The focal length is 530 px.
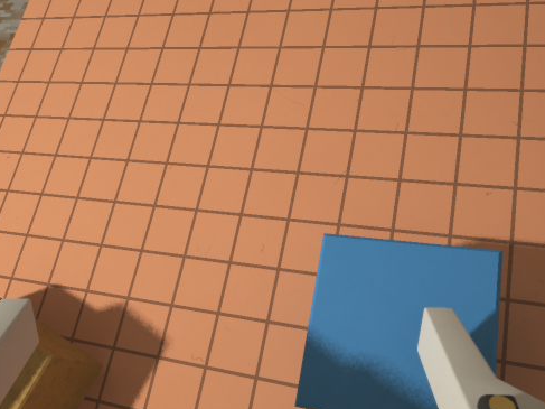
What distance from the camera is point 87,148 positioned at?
0.270 m

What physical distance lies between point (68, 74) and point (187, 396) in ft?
0.610

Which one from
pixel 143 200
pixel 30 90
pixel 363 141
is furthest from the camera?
pixel 30 90

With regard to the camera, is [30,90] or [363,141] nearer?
[363,141]

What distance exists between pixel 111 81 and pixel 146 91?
2.4cm

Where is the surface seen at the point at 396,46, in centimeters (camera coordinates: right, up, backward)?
(5.6, 7.1, -24.1)

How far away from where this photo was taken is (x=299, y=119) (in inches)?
9.51

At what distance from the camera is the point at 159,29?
0.287 metres

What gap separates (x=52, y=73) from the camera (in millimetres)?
298

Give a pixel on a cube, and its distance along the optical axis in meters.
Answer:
(385, 324), 0.148 meters

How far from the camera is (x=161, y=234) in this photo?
24.0 centimetres

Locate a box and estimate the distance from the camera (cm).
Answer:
(27, 402), 19.2 cm

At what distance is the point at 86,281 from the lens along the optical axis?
24.1 cm

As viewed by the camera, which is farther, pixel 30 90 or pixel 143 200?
pixel 30 90

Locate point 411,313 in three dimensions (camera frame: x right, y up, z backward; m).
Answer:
(0.038, -0.030, -0.147)

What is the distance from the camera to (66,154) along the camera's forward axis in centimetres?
27.3

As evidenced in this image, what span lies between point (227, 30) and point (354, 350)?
185 millimetres

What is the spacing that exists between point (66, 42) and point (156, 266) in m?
0.152

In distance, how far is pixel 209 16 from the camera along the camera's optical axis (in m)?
0.280
